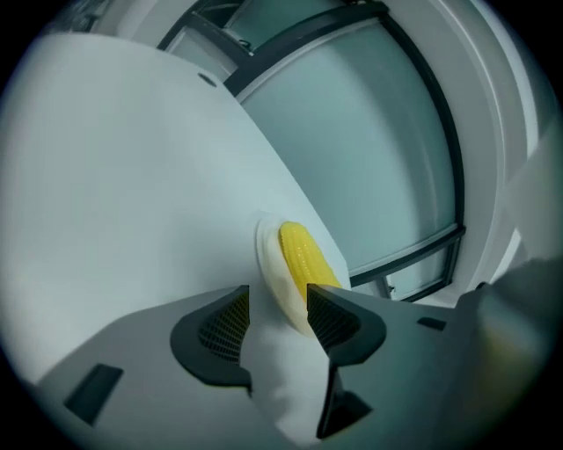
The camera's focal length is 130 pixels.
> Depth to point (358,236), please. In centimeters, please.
86.7 centimeters, roughly.
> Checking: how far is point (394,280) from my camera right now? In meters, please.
Somewhere near 1.015 meters.
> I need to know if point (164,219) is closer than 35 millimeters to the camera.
no
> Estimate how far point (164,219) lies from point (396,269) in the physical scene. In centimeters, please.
approx 131.7 centimeters
